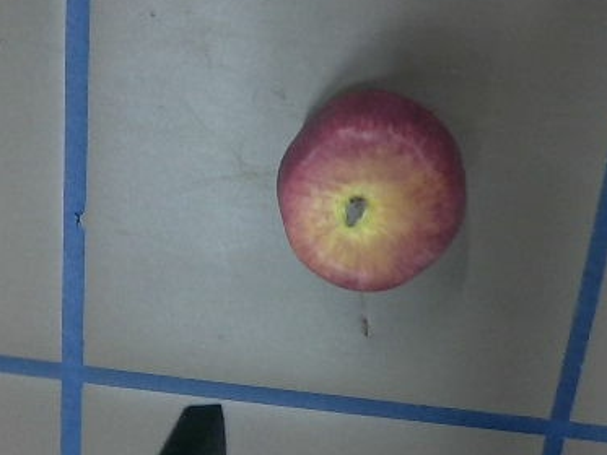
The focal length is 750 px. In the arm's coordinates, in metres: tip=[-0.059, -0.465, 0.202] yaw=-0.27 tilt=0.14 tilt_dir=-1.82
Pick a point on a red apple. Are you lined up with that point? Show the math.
Red apple: pixel (371, 173)
Where the gripper would land: (426, 221)
Error right in the picture ≈ -0.019 m
Error up in the picture ≈ 0.019 m
Picture right, in the arm's axes = (cos(yaw), sin(yaw)) = (cos(-0.27), sin(-0.27)) = (0.964, -0.267)
Picture up, in the arm's axes = (-sin(yaw), cos(yaw)) = (0.267, 0.964)
Move = error right · picture right + error up · picture up = -0.019 · (0.964, -0.267) + 0.019 · (0.267, 0.964) = (-0.013, 0.023) m
Target = tip + move = (-0.059, -0.465) + (-0.013, 0.023) = (-0.072, -0.442) m
Distance to move = √((-0.013)² + 0.023²) = 0.026 m
Lined up (within 0.02 m)? 0.026 ≥ 0.02, so no
